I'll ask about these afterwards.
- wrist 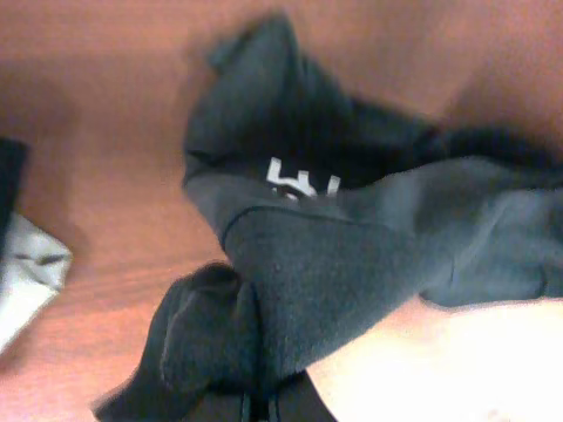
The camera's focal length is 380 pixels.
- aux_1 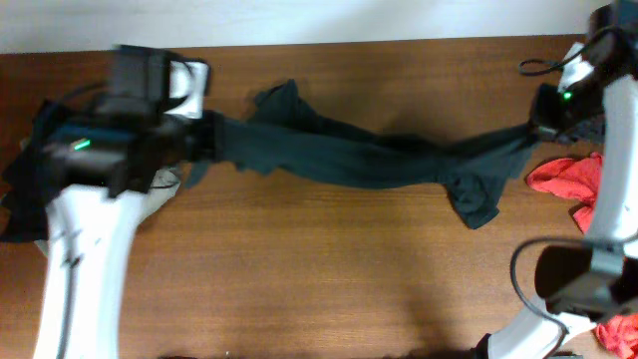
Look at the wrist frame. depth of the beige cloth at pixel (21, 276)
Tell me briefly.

The distance between the lens and the beige cloth at pixel (21, 276) is 31.9 cm.

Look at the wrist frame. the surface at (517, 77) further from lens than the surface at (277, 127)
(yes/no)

Yes.

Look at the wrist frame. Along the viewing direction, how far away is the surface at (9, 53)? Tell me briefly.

Looking through the camera, the surface at (9, 53) is about 38.6 cm away.

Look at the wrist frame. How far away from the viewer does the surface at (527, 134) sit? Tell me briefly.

Measured from the camera, the surface at (527, 134) is 49.2 cm away.

